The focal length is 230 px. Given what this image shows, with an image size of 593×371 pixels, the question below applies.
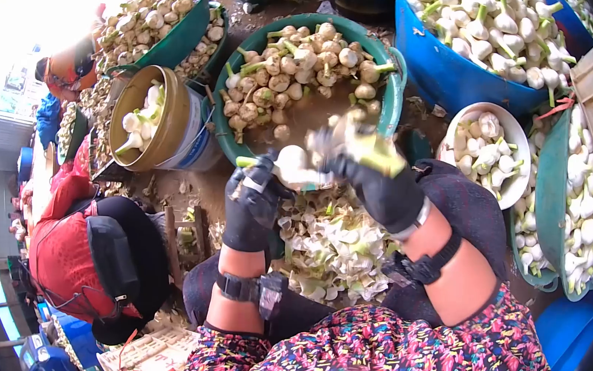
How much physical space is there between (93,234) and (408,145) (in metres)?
0.950

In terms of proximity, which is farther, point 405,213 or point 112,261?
point 112,261

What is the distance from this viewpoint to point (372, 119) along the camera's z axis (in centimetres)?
59.8

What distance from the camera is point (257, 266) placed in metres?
0.300

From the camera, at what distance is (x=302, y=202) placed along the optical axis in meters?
0.706

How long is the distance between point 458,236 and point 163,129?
0.595 metres

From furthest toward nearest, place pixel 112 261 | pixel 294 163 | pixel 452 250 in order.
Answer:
pixel 112 261
pixel 294 163
pixel 452 250

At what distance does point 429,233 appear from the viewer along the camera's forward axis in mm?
201

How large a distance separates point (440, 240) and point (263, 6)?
113.0 centimetres

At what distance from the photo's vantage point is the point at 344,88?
608 mm

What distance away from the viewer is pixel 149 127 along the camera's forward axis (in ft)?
1.766

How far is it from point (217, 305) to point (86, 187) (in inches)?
32.28

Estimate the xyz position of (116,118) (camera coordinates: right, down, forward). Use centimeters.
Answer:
(-58.2, -21.3, 53.5)

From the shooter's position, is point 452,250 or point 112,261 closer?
point 452,250

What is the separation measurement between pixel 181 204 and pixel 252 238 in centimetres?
71.1

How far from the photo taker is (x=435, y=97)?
1.840 feet

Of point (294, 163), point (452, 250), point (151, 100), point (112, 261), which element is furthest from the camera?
point (151, 100)

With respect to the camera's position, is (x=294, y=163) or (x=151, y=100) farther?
(x=151, y=100)

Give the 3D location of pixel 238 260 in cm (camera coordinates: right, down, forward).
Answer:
(-7.6, 10.0, 28.2)

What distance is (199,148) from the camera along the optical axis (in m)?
0.644

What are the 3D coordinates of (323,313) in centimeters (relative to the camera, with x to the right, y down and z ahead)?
(5.9, 27.9, 43.5)

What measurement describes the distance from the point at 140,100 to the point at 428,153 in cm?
90.7

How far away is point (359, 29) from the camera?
53.1 centimetres
